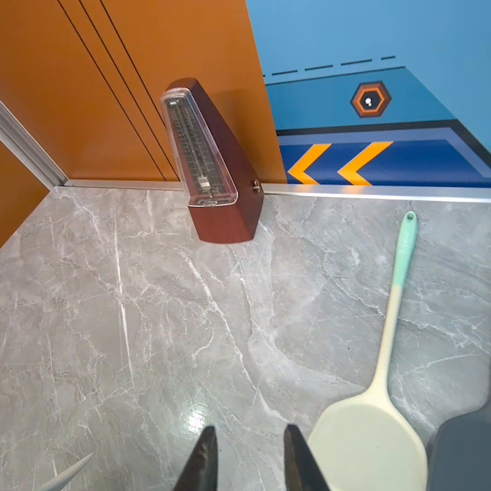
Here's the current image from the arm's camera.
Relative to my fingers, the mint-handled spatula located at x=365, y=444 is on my right.
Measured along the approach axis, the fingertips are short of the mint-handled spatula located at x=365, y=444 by 4 in.
